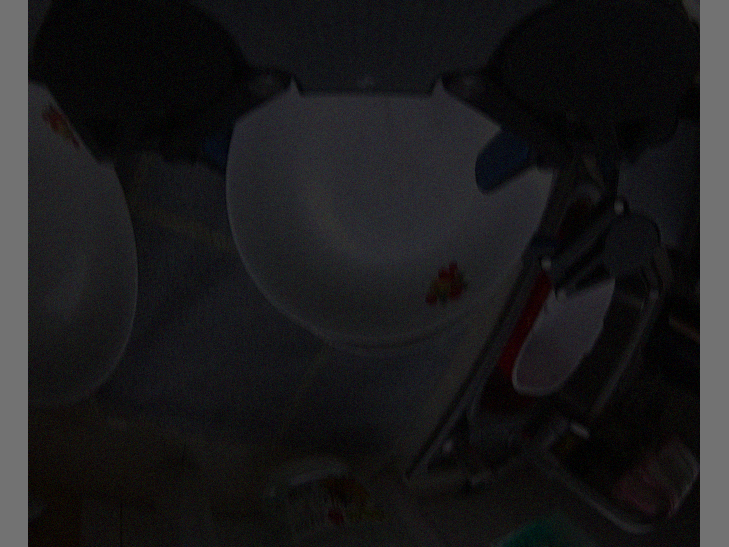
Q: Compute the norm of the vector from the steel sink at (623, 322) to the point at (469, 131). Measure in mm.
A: around 757 mm
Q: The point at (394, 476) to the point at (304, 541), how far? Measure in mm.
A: around 162 mm
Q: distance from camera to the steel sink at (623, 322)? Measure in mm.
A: around 633 mm
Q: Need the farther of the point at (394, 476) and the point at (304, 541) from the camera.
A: the point at (394, 476)
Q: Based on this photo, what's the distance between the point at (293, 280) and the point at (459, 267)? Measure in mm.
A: around 94 mm
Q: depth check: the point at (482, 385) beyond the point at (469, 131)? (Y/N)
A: Y
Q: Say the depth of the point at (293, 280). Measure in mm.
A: around 138 mm
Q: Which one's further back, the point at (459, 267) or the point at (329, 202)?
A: the point at (459, 267)
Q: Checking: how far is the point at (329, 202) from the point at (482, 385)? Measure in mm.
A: around 284 mm
